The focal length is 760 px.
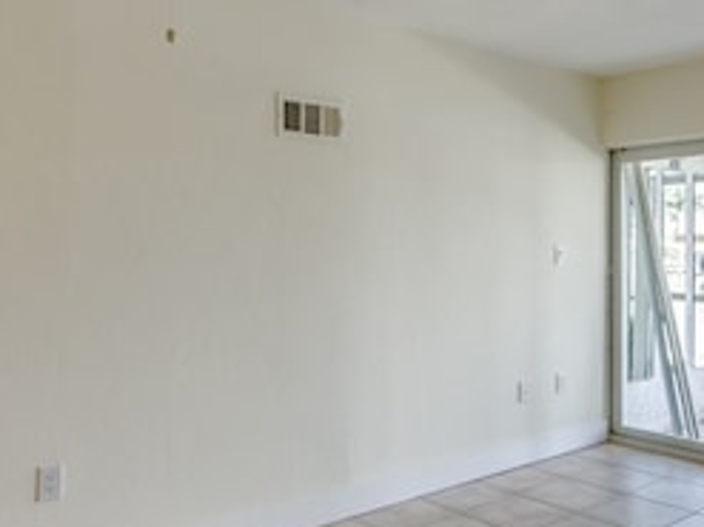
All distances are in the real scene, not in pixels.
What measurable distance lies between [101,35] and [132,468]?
181 cm

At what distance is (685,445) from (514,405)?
123cm

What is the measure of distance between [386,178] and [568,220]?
157 cm

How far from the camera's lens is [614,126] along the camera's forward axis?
5113 millimetres

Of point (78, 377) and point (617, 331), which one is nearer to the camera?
point (78, 377)

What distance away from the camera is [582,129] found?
5102 millimetres

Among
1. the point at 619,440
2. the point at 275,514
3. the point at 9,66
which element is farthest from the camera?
the point at 619,440

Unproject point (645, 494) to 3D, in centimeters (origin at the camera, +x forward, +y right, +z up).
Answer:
(407, 168, -132)

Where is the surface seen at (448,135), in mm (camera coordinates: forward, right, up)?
(4402, 599, 750)

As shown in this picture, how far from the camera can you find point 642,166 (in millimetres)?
5195

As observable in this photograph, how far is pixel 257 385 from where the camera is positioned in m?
3.73

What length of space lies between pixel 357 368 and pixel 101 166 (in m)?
1.58

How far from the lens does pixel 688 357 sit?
16.6 feet

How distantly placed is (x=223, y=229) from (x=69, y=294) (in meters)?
0.70

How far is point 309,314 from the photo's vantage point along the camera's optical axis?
389 centimetres

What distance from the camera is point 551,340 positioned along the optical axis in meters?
4.93

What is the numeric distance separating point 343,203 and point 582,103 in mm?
2140

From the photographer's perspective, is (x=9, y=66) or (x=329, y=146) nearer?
(x=9, y=66)

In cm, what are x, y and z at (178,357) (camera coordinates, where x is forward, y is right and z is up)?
(353, -72, -41)

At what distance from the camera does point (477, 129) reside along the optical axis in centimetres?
453

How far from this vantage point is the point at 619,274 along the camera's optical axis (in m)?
5.29

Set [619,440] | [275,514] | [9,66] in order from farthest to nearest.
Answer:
[619,440]
[275,514]
[9,66]

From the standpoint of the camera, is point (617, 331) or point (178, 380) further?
point (617, 331)
